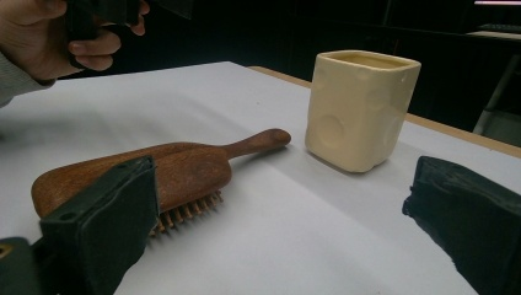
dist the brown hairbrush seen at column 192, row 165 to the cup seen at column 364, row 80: 160 mm
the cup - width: 95 mm
